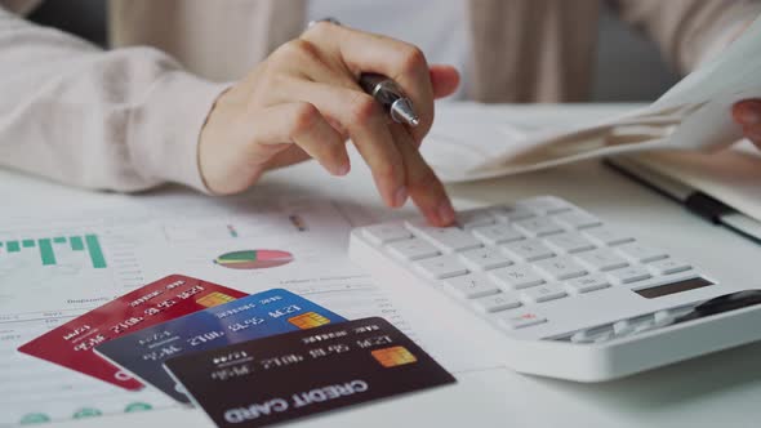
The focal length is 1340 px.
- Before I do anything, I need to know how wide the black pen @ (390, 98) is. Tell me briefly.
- Best guess: 0.012 m.
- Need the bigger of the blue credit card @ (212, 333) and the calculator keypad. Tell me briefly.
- The calculator keypad is bigger.
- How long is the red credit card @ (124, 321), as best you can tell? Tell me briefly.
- Around 0.092 m long.
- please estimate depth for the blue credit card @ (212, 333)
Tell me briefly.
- Roughly 0.528 m.
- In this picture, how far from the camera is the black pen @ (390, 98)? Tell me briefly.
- I'd say 0.623 m.
